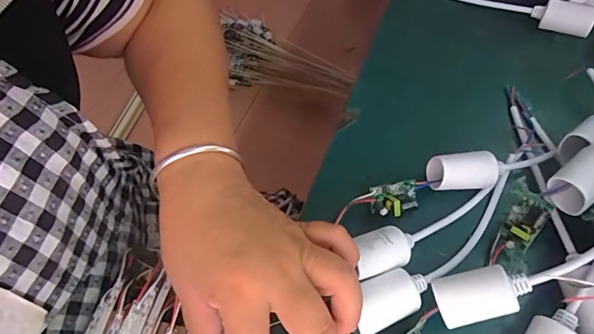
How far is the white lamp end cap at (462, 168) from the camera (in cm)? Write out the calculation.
Edge pixels: (425, 172), (499, 169)
Actual size ≈ 5.4 cm
Size in the image = √((499 − 425)² + (172 − 169)²) = 74 px
Focal length ≈ 400 px
Depth = focal length × actual size / size in the image = 400 × 5.4 / 74 = 29.2 cm
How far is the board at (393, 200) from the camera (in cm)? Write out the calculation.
Edge pixels: (370, 204), (418, 204)
Actual size ≈ 3.4 cm
Size in the image = 418 − 370 = 48 px
Depth = focal length × actual size / size in the image = 400 × 3.4 / 48 = 28.3 cm
